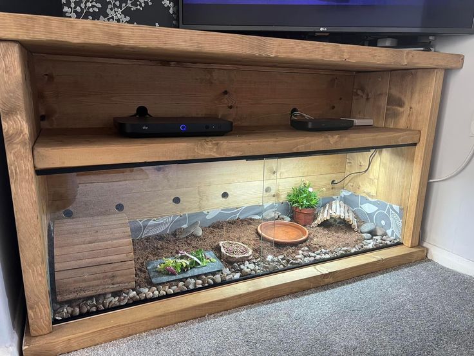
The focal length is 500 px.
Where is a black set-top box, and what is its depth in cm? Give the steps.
Location: (171, 126)
Edges: (114, 125), (232, 126)
Apparent size = √((232 - 114)² + (126 - 125)²) = 118 px
Actual size ≈ 34.7 cm
Distance = focal length × actual size / apparent size = 500 × 34.7 / 118 = 147.0 cm
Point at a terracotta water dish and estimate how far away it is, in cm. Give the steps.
Location: (283, 232)
Edges: (257, 229), (307, 235)
Apparent size = √((307 - 257)² + (235 - 229)²) = 50 px
Actual size ≈ 17.6 cm
Distance = focal length × actual size / apparent size = 500 × 17.6 / 50 = 176.0 cm
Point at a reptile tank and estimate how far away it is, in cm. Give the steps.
Location: (214, 224)
Edges: (49, 253), (407, 188)
Apparent size = √((407 - 49)² + (253 - 188)²) = 364 px
Actual size ≈ 117.7 cm
Distance = focal length × actual size / apparent size = 500 × 117.7 / 364 = 161.7 cm
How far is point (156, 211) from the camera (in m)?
1.570
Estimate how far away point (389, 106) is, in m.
1.931
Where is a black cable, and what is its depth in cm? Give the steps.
Location: (357, 172)
Edges: (331, 184), (376, 152)
Apparent size = √((376 - 331)² + (184 - 152)²) = 55 px
Actual size ≈ 20.0 cm
Distance = focal length × actual size / apparent size = 500 × 20.0 / 55 = 181.8 cm
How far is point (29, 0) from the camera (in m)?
1.497
